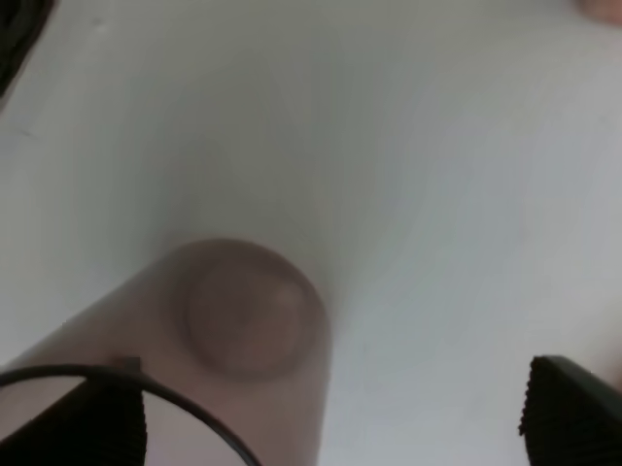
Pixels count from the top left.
Question: Depth of pixel (103, 68) from the viewer?
(a) 3.6 inches (b) 7.2 inches
Answer: (b) 7.2 inches

Question: distance from camera to pixel (483, 183)?
(a) 3.4 inches (b) 0.9 inches (c) 1.8 inches (d) 6.7 inches
Answer: (d) 6.7 inches

Question: Camera-to-pixel (447, 393) range?
(a) 7.4 inches (b) 3.5 inches
Answer: (a) 7.4 inches

Question: From the camera's viewpoint, is pixel (612, 447) closer in than pixel (243, 97)?
(a) Yes (b) No
Answer: (a) Yes

Question: How far off is pixel (59, 124) from whoever took this picture?
(a) 5.3 inches (b) 7.5 inches (c) 3.7 inches (d) 10.8 inches
Answer: (b) 7.5 inches

Question: How far from the camera would you say pixel (149, 125) is?
(a) 15.7 inches (b) 7.3 inches
Answer: (b) 7.3 inches

